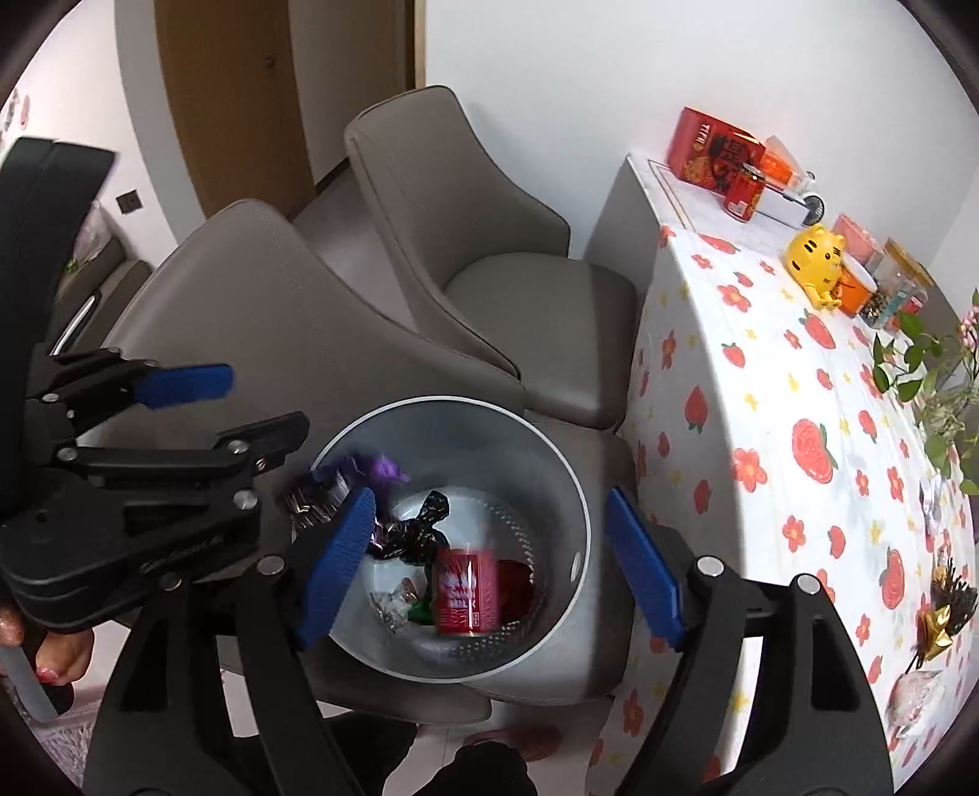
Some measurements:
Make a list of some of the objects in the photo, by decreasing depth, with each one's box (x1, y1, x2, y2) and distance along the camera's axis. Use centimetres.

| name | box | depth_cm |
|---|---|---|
| gray leather chair | [345, 86, 637, 428] | 85.5 |
| red box | [666, 107, 765, 195] | 56.2 |
| red soda can | [723, 163, 766, 222] | 51.4 |
| gray trash bin | [316, 397, 592, 688] | 46.0 |
| red soda can | [435, 549, 500, 636] | 39.2 |
| gray leather chair | [83, 201, 635, 724] | 27.3 |

